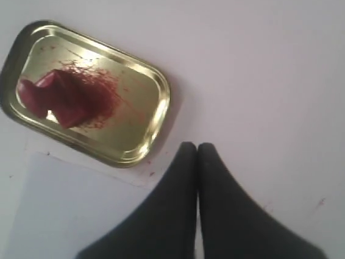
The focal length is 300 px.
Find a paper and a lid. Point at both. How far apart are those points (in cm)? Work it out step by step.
Paper: pixel (73, 210), depth ≈ 23.7 cm
Lid: pixel (141, 88), depth ≈ 23.2 cm
Gap in the image plane ≈ 10.9 cm
Depth gap = 23.7 - 23.2 = 0.5 cm
Distance = sqrt(gap in the image plane^2 + depth gap^2) = sqrt(10.9^2 + 0.5^2) = 10.9 cm
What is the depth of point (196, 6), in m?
0.23
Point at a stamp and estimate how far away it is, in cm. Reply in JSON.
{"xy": [53, 97], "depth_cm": 22.4}
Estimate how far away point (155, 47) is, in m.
0.24
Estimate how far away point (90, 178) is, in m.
0.24
